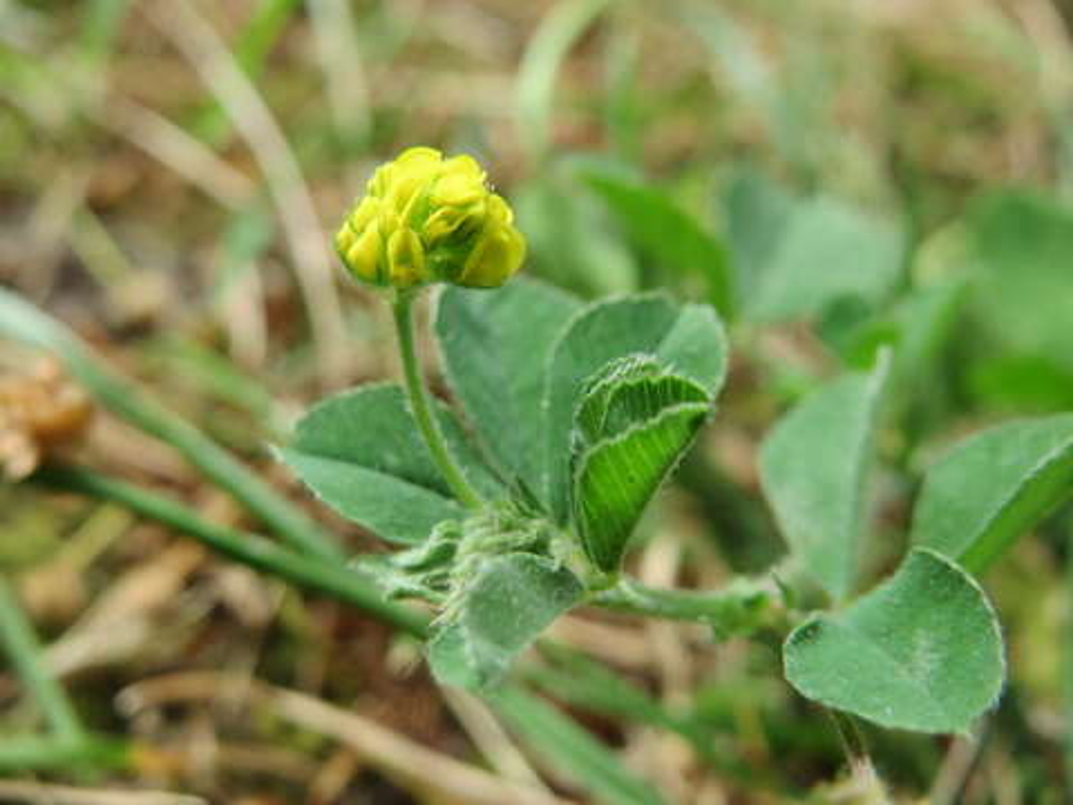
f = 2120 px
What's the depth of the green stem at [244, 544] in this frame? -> about 3.5 inches
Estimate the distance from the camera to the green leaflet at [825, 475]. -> about 3.3 inches
